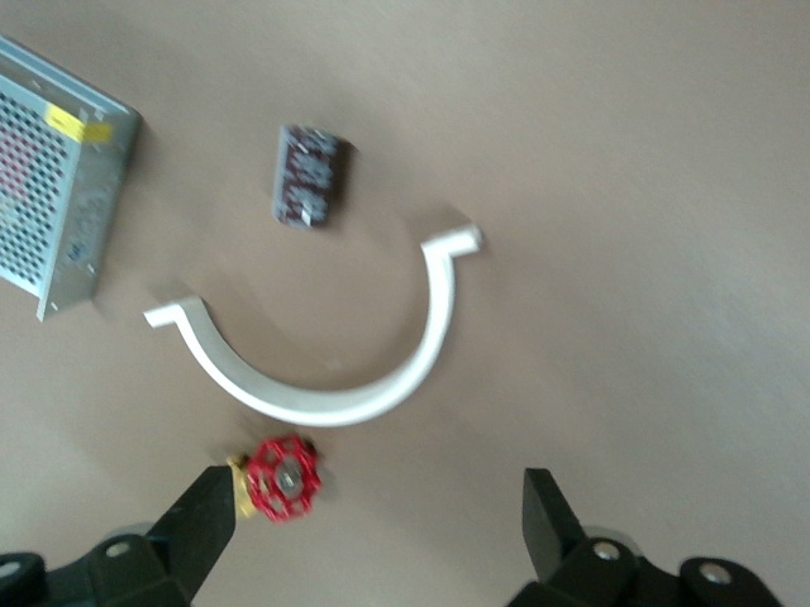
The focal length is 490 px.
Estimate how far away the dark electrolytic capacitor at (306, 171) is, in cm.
23.8
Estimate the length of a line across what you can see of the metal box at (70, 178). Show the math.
Real span: about 13.3 cm
Opposite edges: (70, 75), (70, 305)
Span in the image = 305 - 75 = 230 px
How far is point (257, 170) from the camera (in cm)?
27.0
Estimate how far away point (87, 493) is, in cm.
38.3
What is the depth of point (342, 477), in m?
0.332
